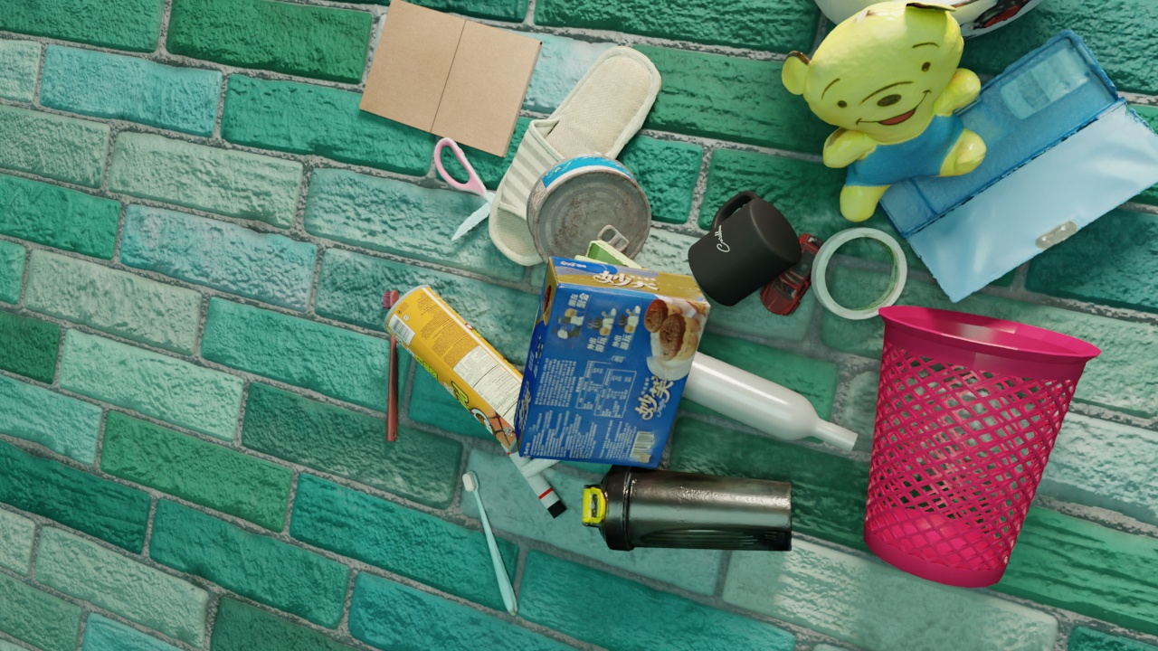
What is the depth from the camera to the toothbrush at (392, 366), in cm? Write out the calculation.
Edges: (390, 290), (390, 441)
True size across the line of sight ≈ 19.1 cm
Size in the image = 441 − 290 = 151 px
Focal length ≈ 830 px
Distance from the camera = focal length × true size / size in the image = 830 × 19.1 / 151 = 105.0 cm
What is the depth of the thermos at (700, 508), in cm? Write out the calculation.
Edges: (582, 510), (791, 510)
True size across the line of sight ≈ 22.4 cm
Size in the image = 791 − 582 = 209 px
Distance from the camera = focal length × true size / size in the image = 830 × 22.4 / 209 = 89.0 cm
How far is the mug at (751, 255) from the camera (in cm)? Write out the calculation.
Edges: (694, 279), (785, 217)
True size across the line of sight ≈ 11.4 cm
Size in the image = √((785 − 694)² + (279 − 217)²) = 110 px
Distance from the camera = focal length × true size / size in the image = 830 × 11.4 / 110 = 86.0 cm
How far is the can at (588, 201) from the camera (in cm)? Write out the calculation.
Edges: (526, 209), (651, 209)
True size across the line of sight ≈ 13.5 cm
Size in the image = 651 − 526 = 125 px
Distance from the camera = focal length × true size / size in the image = 830 × 13.5 / 125 = 89.6 cm
